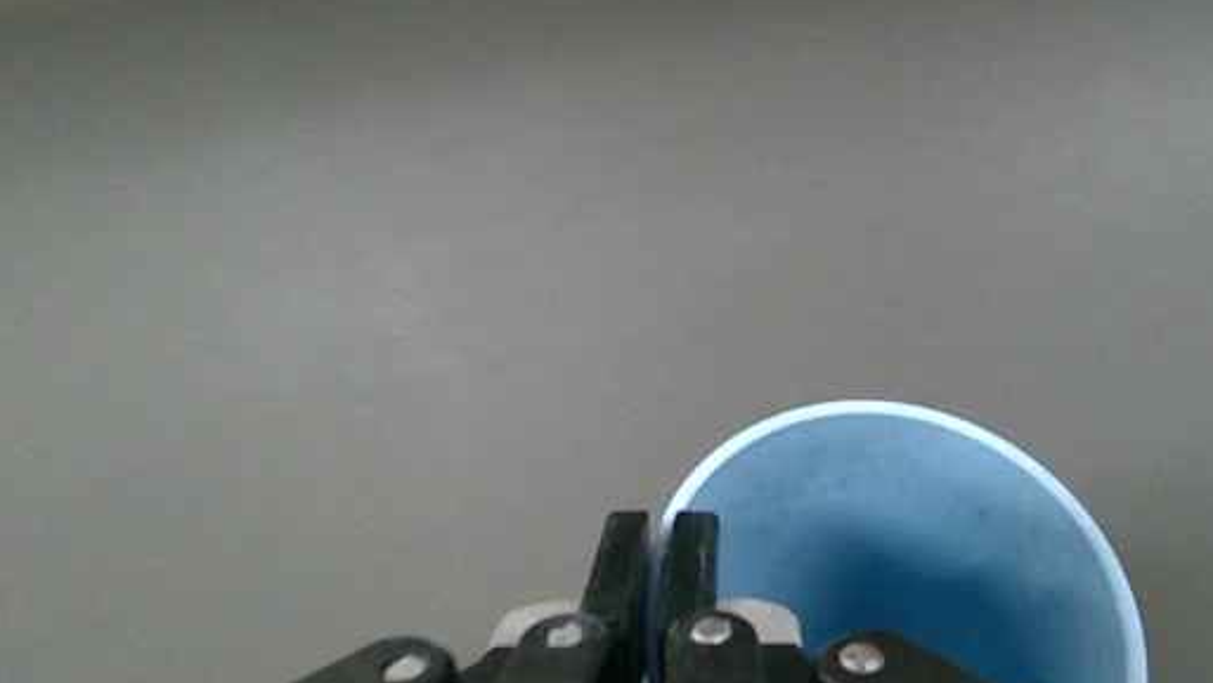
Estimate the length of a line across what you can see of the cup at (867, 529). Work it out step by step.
Real size: about 7.6 cm
Edges: (694, 471), (1139, 622)
Apparent size = sqrt((1139 - 694)^2 + (622 - 471)^2) = 470 px
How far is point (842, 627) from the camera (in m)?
0.20
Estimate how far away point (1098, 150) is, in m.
0.45
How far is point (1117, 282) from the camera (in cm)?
43.6
